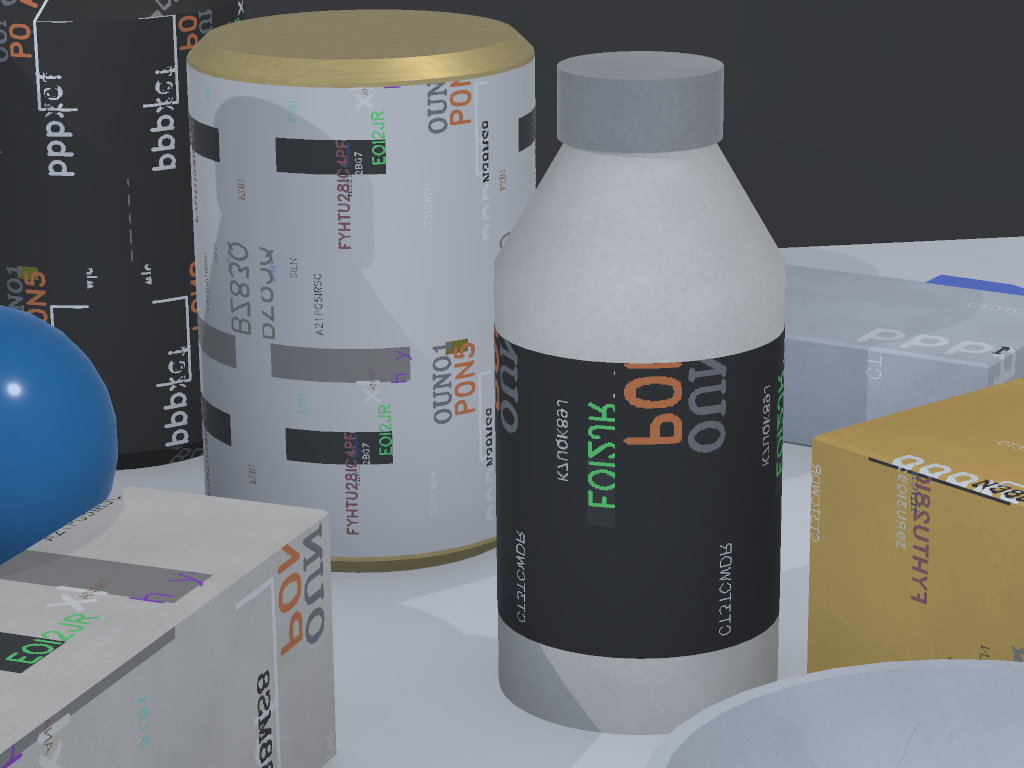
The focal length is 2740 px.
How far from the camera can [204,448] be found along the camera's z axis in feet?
1.97

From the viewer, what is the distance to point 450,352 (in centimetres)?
56.9

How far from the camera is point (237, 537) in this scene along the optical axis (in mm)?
464

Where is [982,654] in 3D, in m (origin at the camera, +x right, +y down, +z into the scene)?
(0.079, 0.045, 0.458)

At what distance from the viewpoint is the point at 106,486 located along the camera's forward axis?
568 millimetres

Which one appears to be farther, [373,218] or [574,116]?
[373,218]

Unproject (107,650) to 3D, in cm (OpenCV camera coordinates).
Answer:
(-6.1, 4.0, 41.6)

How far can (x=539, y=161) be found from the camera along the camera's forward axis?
43.67 inches

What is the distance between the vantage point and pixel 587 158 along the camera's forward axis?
19.13 inches

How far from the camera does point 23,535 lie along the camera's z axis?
1.812ft

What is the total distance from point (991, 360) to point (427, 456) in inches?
5.68

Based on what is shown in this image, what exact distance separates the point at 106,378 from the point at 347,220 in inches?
4.20

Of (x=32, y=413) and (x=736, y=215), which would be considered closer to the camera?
(x=736, y=215)

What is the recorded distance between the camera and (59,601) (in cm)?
43.6

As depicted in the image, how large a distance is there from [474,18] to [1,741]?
0.855ft

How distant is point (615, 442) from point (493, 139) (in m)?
0.10

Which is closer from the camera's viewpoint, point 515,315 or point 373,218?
point 515,315
